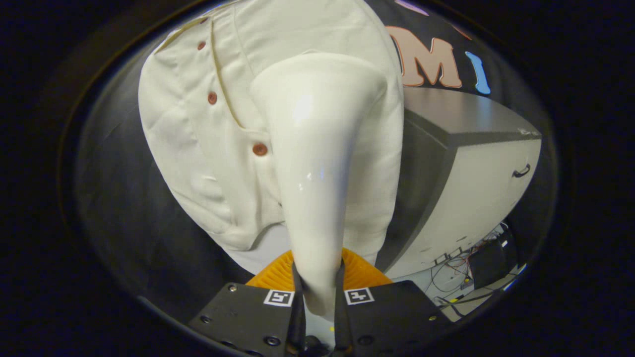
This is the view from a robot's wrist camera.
Measured from the camera, the cream shirt at (198, 134) is 14 cm away.
Between pixel (262, 164) and pixel (194, 232), the greater distance from the camera belongs to pixel (194, 232).
The distance between the lens and pixel (419, 230) is 22 cm.
Pixel (441, 223) lies at roughly 22 cm from the camera.
Measured from the camera, pixel (205, 135) is 14 cm away.
Relative to the camera, pixel (402, 194) sits at a depth of 22 cm.
From the cream shirt at (198, 134) to pixel (194, 232) it is 42 cm.
